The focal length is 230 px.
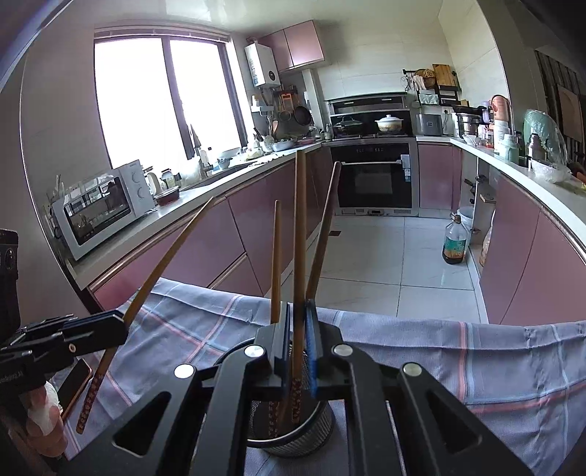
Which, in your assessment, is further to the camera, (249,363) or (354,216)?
(354,216)

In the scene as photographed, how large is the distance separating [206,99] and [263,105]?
63.6cm

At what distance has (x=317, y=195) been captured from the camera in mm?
2067

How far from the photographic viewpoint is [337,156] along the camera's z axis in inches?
80.45

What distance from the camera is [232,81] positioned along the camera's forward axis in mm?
1761

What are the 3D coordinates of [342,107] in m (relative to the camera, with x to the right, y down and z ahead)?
(0.550, -1.686, 2.149)

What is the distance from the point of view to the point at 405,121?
6.038 feet

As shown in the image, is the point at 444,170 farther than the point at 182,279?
Yes

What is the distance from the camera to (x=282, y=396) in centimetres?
6.7

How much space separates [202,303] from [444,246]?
1.584 meters

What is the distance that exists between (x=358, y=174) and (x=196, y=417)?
89.84 inches

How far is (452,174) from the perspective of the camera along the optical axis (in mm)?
1596

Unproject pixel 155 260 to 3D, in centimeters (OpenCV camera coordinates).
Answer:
(-49.9, 2.3, 69.7)

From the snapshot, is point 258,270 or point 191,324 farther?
point 258,270

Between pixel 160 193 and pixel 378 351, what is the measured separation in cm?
116.0

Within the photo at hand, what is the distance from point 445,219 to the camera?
6.089 feet

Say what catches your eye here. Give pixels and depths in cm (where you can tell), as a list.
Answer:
- microwave (103, 209)
- chopstick (299, 234): 14.9 cm
- oil bottle (454, 238): 124.9 cm
- phone (75, 385)
- oven (374, 176): 200.9 cm
- black mesh cup (293, 436)

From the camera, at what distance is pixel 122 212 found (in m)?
0.717
